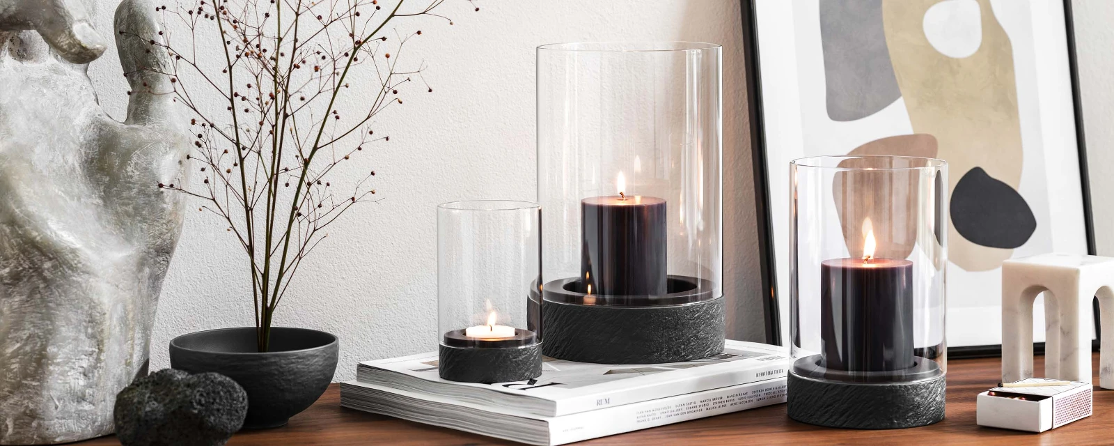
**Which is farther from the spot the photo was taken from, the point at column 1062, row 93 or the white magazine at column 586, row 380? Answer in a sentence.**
I'd go with the point at column 1062, row 93.

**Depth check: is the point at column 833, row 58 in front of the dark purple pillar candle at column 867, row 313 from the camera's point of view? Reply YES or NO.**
NO.

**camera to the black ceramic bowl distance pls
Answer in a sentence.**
The black ceramic bowl sits about 1.34 m away.

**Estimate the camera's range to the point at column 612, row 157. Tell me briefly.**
Somewhere near 1.52 m.

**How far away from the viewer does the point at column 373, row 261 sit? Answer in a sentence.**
I'd estimate 1.62 m.

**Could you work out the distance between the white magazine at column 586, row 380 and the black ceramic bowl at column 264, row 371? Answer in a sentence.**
I'd say 0.27 m.

